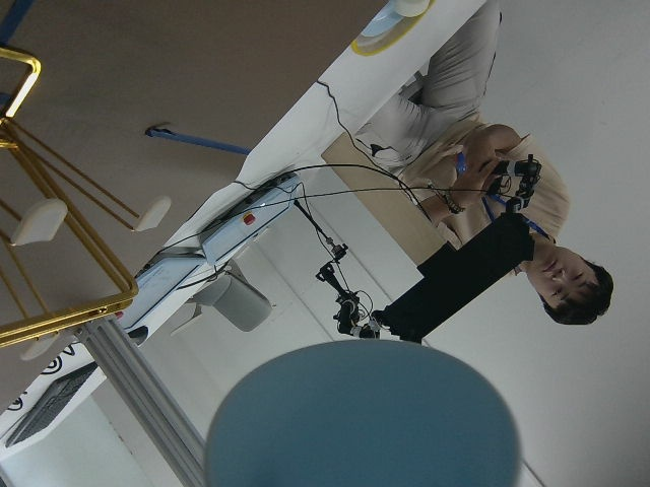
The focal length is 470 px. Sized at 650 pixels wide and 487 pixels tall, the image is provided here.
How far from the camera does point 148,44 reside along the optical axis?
38.2 cm

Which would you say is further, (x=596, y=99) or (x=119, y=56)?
(x=596, y=99)

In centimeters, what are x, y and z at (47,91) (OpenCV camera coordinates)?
(-20.7, -11.5, 35.1)

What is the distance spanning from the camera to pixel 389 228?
1.239 metres

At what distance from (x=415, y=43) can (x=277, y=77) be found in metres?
0.648

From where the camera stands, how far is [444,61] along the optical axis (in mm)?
1467

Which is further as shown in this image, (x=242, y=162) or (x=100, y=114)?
(x=242, y=162)

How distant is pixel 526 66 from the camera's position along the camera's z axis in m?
2.252

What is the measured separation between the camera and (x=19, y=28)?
296 millimetres

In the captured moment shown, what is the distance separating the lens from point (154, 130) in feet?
1.563

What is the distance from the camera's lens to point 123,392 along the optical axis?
0.760m

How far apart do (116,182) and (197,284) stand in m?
0.990

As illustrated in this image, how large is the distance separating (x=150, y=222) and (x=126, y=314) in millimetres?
965

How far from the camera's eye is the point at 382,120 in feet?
4.558

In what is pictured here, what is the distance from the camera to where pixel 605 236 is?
7.257 ft

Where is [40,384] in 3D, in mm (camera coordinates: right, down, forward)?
(-728, 352, 1201)

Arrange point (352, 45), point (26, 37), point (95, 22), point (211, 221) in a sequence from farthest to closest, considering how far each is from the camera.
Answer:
point (211, 221), point (352, 45), point (95, 22), point (26, 37)

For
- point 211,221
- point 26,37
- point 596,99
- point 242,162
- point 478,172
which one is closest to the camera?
point 26,37

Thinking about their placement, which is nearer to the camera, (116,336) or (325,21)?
(325,21)

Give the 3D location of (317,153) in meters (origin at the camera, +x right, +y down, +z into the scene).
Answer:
(-0.021, -0.246, 1.253)

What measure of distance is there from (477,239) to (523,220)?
0.386ft

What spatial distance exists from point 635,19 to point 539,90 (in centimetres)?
47.6

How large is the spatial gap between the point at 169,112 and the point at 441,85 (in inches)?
48.58
